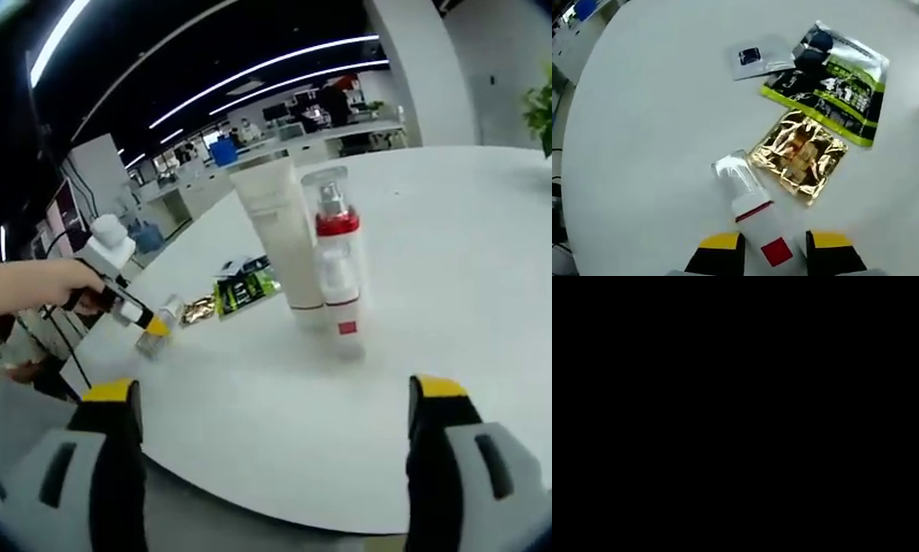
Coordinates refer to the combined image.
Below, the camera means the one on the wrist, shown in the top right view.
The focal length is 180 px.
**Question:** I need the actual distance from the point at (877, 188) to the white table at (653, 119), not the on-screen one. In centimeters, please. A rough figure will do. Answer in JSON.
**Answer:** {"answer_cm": 23}

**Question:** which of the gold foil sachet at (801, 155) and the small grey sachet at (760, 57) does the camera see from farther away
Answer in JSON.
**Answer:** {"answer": "small grey sachet"}

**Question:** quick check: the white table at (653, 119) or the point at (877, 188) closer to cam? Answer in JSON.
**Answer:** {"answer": "point at (877, 188)"}

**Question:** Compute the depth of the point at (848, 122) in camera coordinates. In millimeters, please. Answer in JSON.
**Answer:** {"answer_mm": 136}

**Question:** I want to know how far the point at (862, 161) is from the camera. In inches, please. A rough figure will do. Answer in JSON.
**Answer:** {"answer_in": 5}

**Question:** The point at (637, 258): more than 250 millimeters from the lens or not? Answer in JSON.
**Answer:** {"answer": false}

